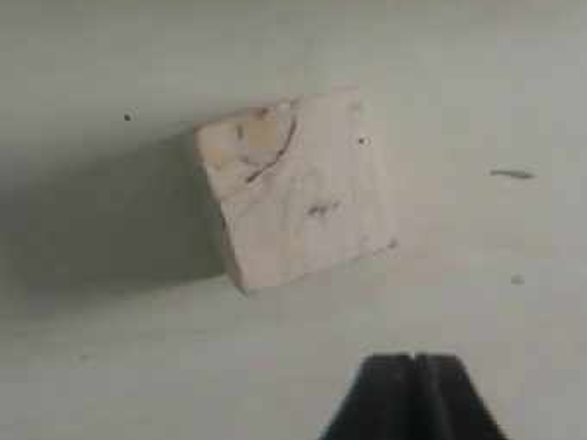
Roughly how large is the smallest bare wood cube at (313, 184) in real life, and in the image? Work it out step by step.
Actual span ~ 4.0 cm
Endpoints: (210, 213), (379, 167)
Span in the image = sqrt((379 - 210)**2 + (213 - 167)**2) = 175 px
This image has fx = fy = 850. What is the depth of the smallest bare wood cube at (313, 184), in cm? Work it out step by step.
Depth = focal length * actual span / span in the image = 850 * 4.0 / 175 = 19.4 cm
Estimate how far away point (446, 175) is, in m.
0.25
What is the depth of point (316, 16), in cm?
23.4
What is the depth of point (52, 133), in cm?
21.3
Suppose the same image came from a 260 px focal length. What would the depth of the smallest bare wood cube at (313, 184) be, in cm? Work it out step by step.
Depth = focal length * actual span / span in the image = 260 * 4.0 / 175 = 5.9 cm
